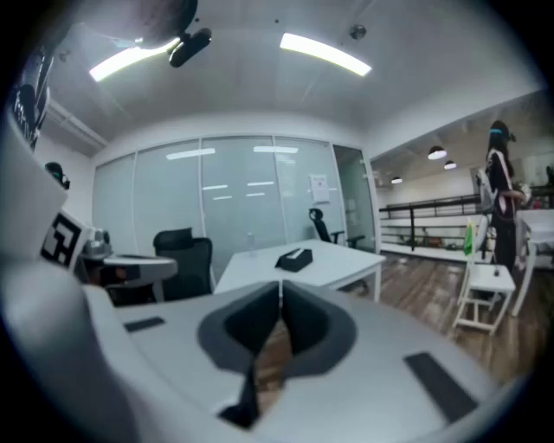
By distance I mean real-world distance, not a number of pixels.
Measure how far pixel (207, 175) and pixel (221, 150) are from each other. 41 centimetres
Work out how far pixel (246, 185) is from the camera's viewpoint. 174 centimetres
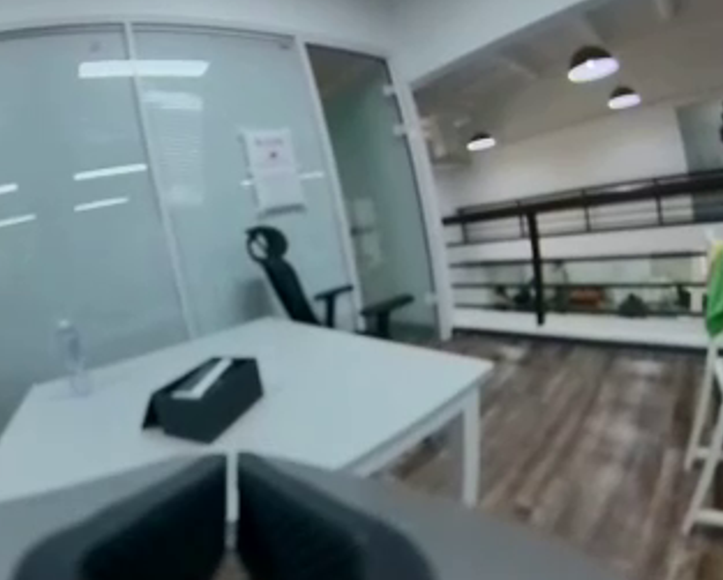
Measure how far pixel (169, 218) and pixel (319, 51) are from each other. 163 centimetres
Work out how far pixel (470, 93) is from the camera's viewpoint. 388 centimetres
